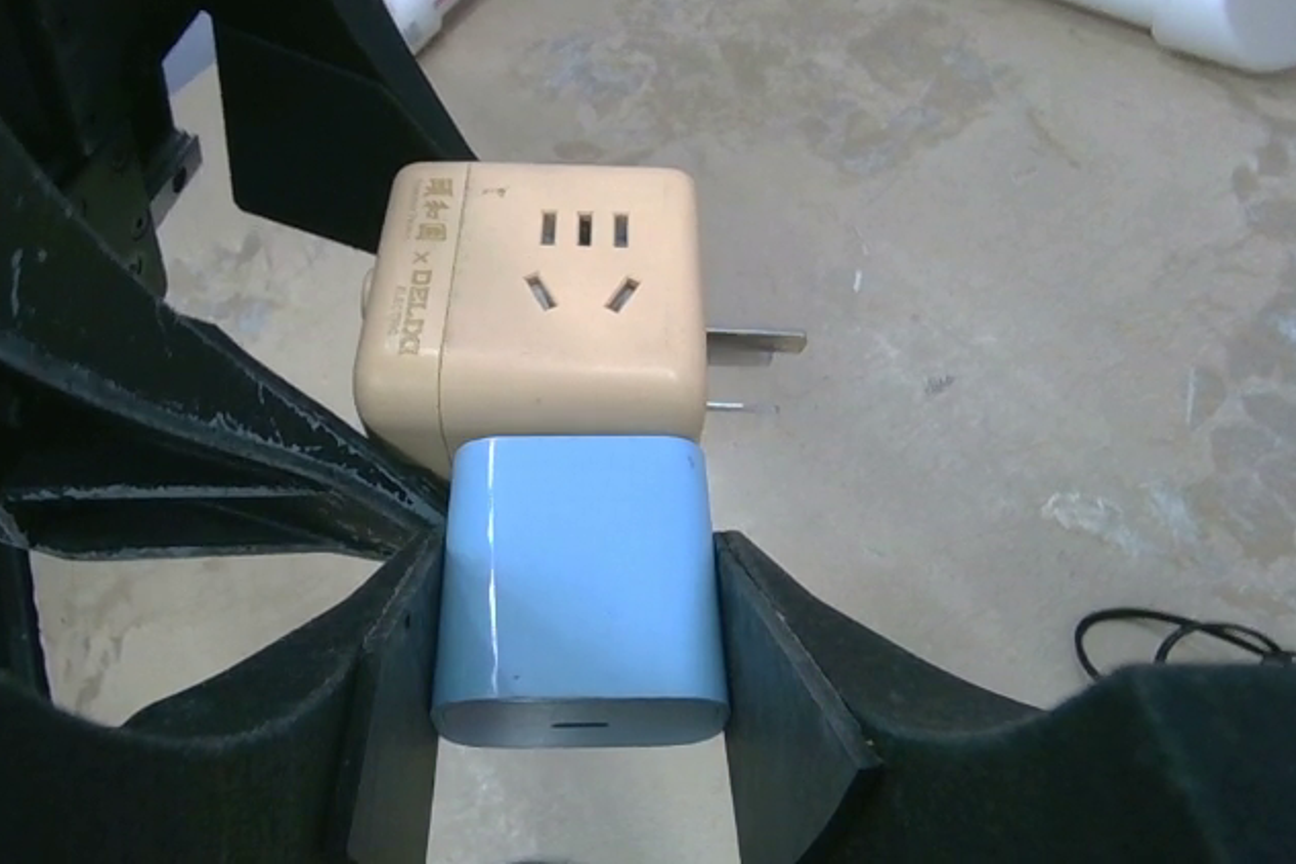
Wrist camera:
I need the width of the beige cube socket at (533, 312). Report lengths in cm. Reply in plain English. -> Roughly 5.5 centimetres.
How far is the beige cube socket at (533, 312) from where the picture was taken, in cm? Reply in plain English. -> Close to 14.5 centimetres.
